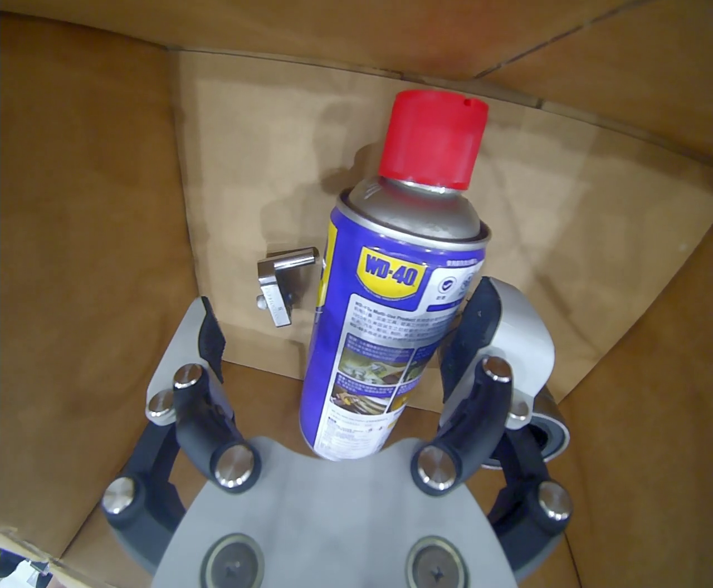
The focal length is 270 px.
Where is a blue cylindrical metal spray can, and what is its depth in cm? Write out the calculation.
Pixel: (390, 312)
Opposite edges: (327, 239), (458, 308)
Size in the image = sqrt((458 - 327)**2 + (308 - 239)**2) = 148 px
Physical size ~ 5.6 cm
Depth = focal length * physical size / size in the image = 270 * 5.6 / 148 = 10.2 cm
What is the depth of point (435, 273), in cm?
8.6
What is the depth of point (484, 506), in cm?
17.0
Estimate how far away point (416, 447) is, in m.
0.060
